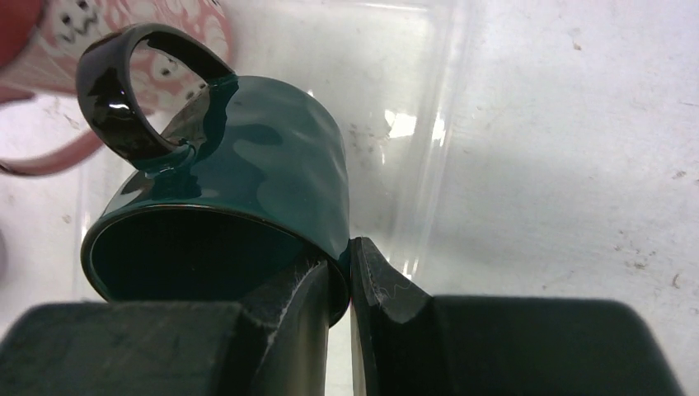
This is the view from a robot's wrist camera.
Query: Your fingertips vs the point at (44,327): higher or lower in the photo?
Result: higher
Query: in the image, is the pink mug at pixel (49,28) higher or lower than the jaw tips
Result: higher
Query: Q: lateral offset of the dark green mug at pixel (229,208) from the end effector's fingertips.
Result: 2.8 centimeters left
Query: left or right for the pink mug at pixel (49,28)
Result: left
